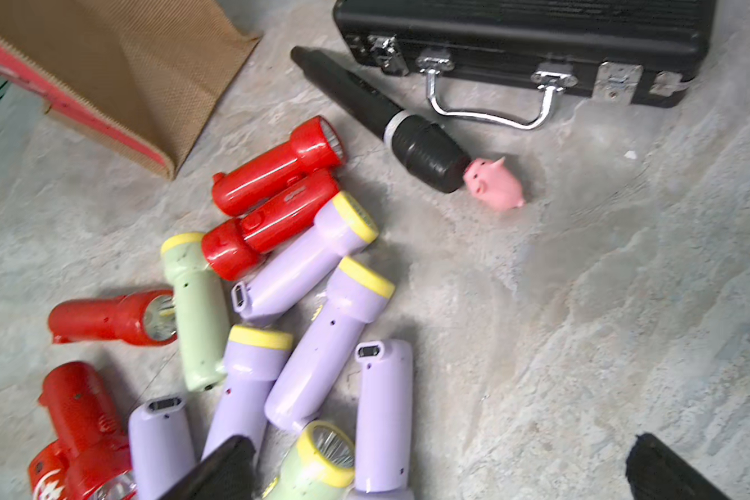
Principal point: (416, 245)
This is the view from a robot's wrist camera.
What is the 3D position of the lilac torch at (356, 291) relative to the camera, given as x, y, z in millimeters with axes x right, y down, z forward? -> (-55, 34, 279)
